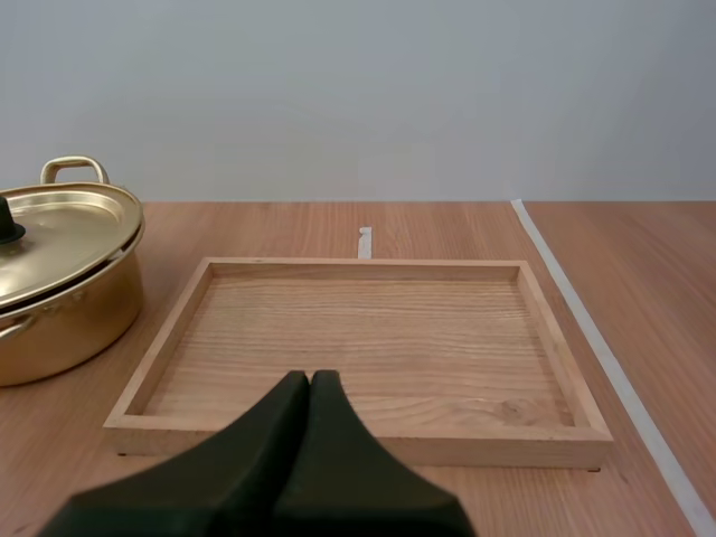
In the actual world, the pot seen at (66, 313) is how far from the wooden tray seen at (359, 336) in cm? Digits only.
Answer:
18.2
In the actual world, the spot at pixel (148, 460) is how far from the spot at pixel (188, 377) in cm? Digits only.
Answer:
5.2
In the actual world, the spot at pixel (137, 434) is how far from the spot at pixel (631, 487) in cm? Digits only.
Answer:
25.7
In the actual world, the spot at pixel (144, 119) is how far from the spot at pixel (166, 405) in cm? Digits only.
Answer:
31.4
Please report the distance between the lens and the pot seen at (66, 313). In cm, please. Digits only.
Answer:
25.9
